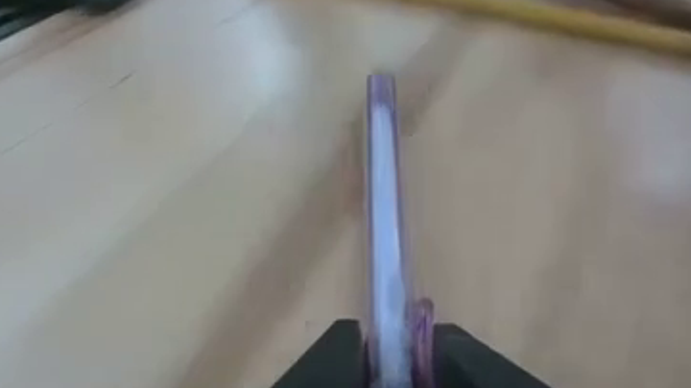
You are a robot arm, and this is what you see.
What's the spatial distance between the purple pen @ x=388, y=352 and the spot at pixel x=48, y=377? Reply in plain English.
Answer: I'd say 0.048 m.
please estimate depth for the purple pen @ x=388, y=352
Reply in plain English.
Answer: About 0.090 m from the camera.
How far into the scene is the spot at pixel x=275, y=350, counting from the camera? Reply in plain English.
Answer: Somewhere near 0.087 m.
how about the spot at pixel x=10, y=279, is it farther than 0.064 m from the camera
Answer: yes
Give me the depth of the spot at pixel x=250, y=385. Reply in plain English.
Answer: About 0.083 m.
